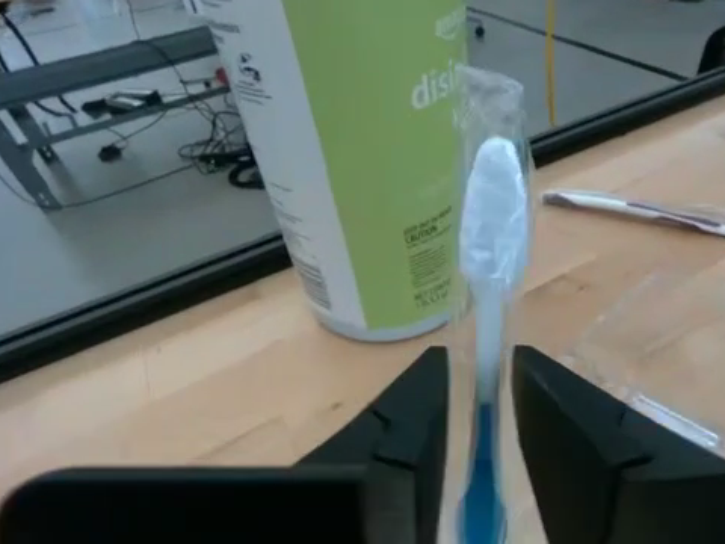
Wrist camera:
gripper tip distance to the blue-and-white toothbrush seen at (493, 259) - 2.4 cm
